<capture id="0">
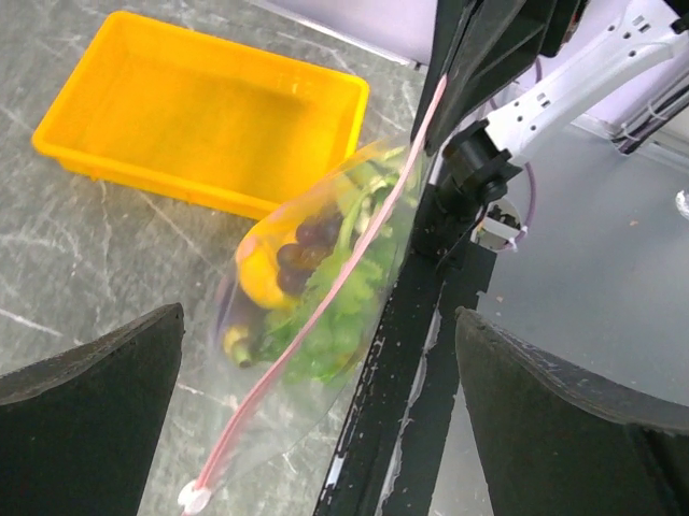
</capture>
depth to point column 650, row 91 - 29 inches
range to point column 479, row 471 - 21 inches
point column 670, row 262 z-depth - 28 inches
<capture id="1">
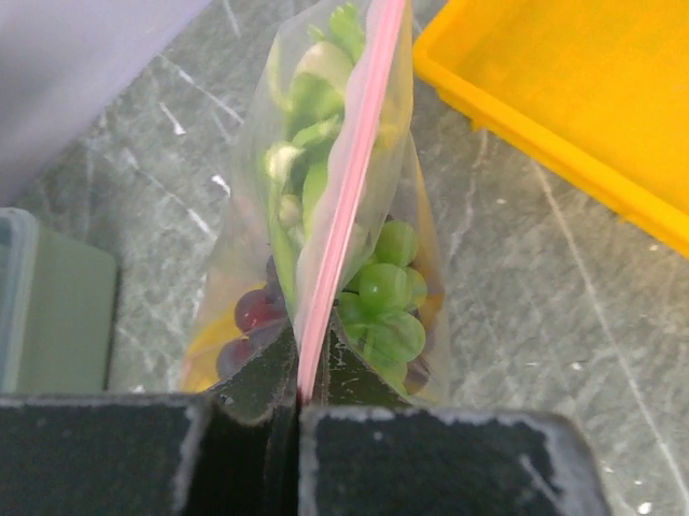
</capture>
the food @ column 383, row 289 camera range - 7 inches
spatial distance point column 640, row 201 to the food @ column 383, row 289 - 8 inches
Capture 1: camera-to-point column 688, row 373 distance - 12 inches
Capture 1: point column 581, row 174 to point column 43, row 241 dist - 15 inches
